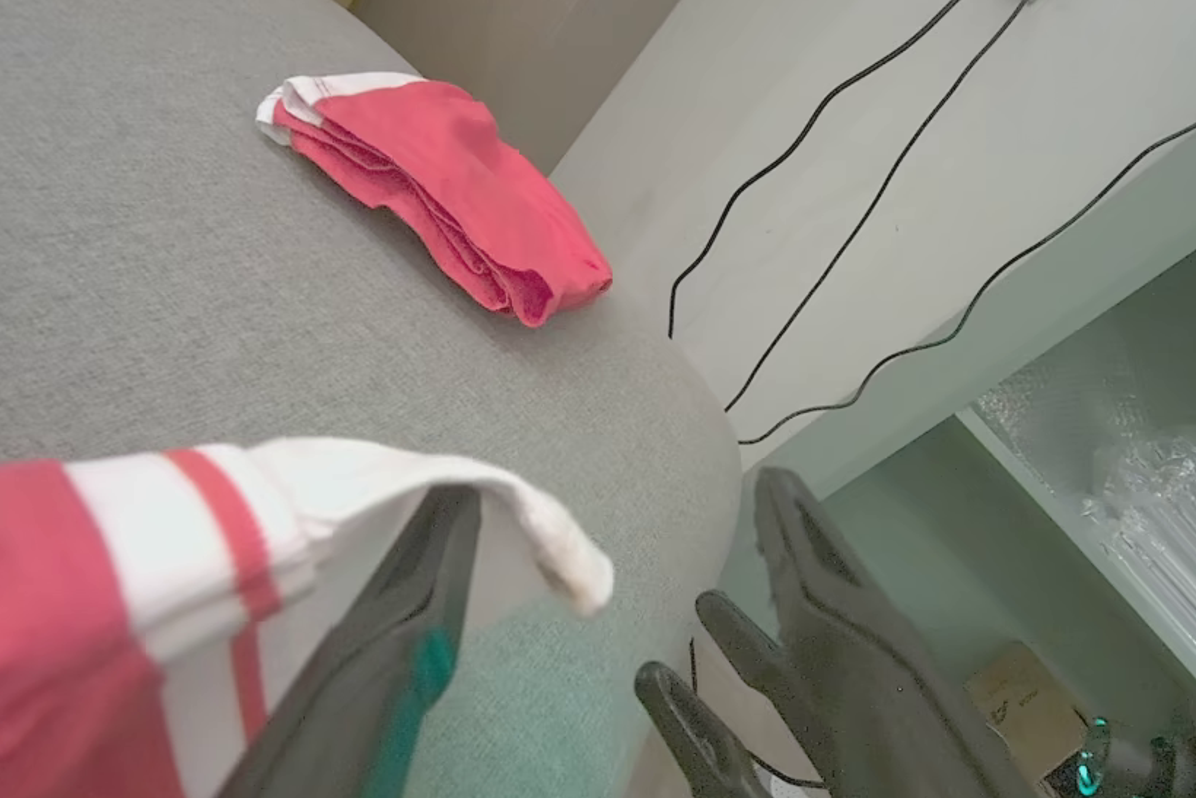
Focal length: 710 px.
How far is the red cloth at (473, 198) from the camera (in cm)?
34.3
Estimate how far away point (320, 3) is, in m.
0.501
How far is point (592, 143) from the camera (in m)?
0.962
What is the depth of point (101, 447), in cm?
19.6
